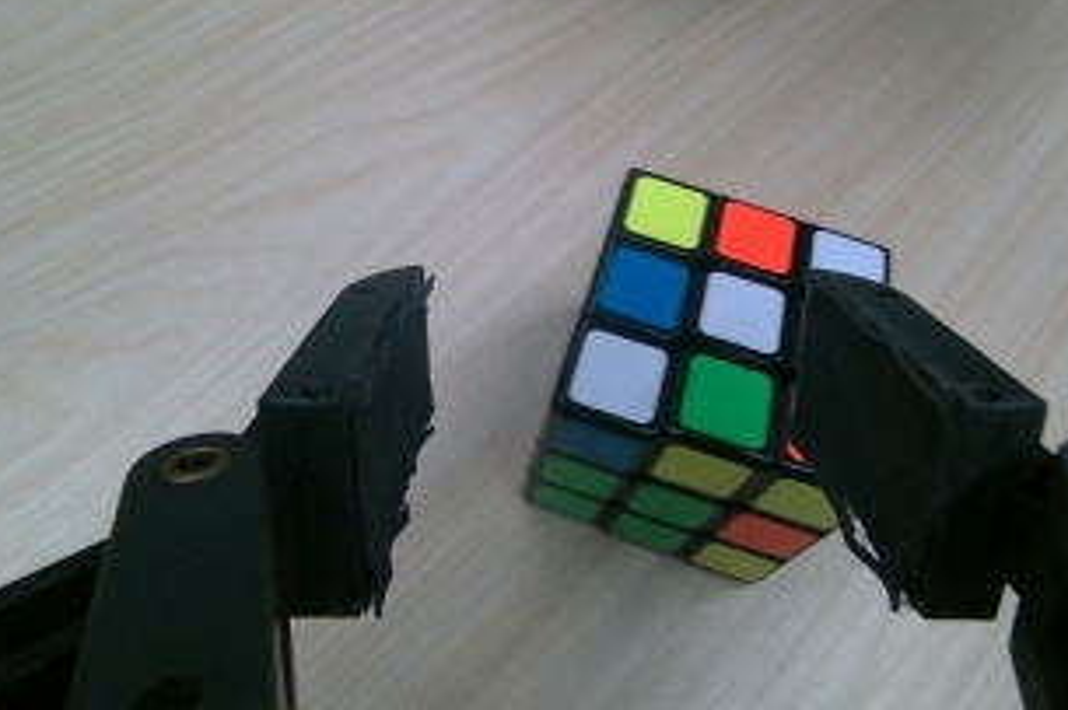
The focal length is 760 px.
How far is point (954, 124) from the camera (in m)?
0.27
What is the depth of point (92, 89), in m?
0.22
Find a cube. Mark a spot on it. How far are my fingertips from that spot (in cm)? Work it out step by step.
Where the fingertips would meet: pixel (618, 341), depth ≈ 11.4 cm
Cube: pixel (670, 456), depth ≈ 13.4 cm
Forward = object depth − fingertip depth = 13.4 − 11.4 = 2.0 cm
Right of the fingertips ≈ 1.1 cm
Down from the fingertips ≈ 2.2 cm
Distance = √(forward² + right² + down²) = √(2.0² + 1.1² + 2.2²) = 3.2 cm
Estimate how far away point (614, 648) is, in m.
0.16
